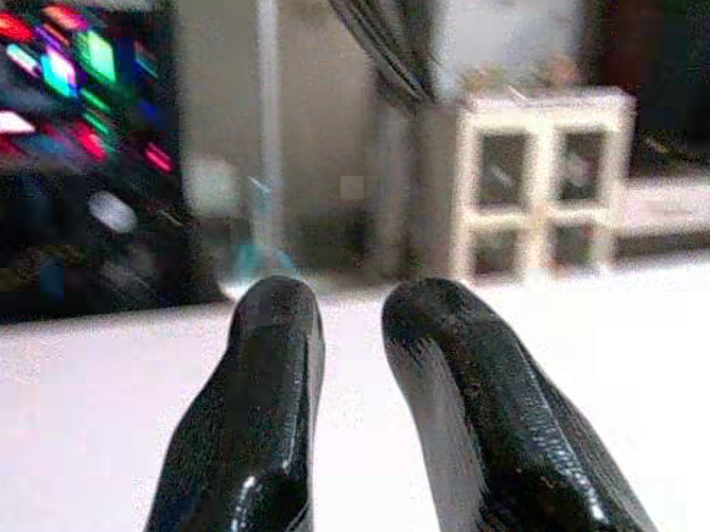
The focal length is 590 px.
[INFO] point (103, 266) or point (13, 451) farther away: Point (103, 266).
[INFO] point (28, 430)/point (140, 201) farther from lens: Point (140, 201).
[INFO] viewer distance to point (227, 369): 7.3 centimeters.
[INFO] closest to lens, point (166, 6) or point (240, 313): Point (240, 313).
